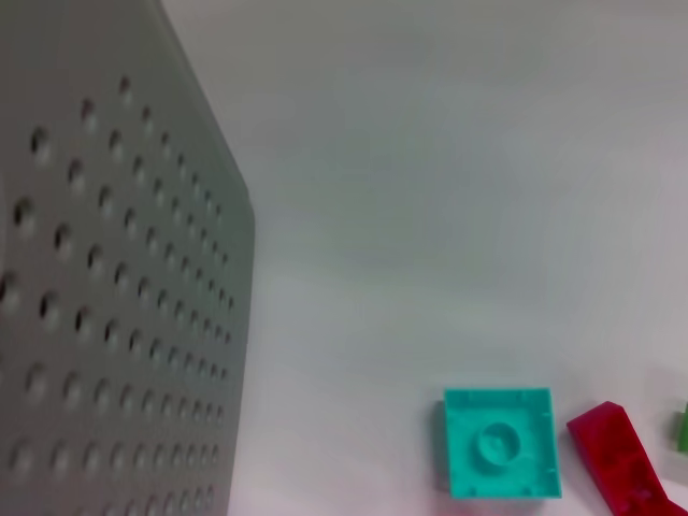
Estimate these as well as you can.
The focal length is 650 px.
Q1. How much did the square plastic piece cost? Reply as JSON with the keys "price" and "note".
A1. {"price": null, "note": "I can't tell the price from a photo."}

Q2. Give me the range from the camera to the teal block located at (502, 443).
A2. I'd estimate 19.9 cm.

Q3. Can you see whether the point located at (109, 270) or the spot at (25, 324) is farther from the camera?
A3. the point located at (109, 270)

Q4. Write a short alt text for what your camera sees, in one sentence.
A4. A few small, brightly coloured plastic pieces lie on a pale surface beside a grey panel covered in dimples.

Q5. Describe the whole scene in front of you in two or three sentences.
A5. A grey panel with rows of small dimples or holes fills the left side of the view. Most of the rest is a smooth, pale surface. Near the bottom right are a teal square piece with a round feature in its middle, a red piece, and a bit of something green at the edge.

